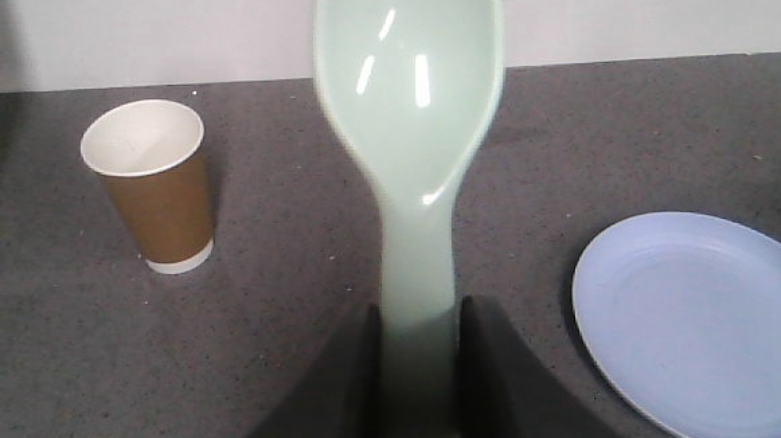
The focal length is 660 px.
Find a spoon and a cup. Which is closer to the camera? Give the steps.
Spoon: at (407, 28), depth ≈ 14.2 cm
Cup: at (141, 147), depth ≈ 53.5 cm
Compare the depths: 14.2 < 53.5
Closer: spoon
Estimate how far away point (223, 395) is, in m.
0.49
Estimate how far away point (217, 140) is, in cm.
69.4
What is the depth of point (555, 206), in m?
0.64
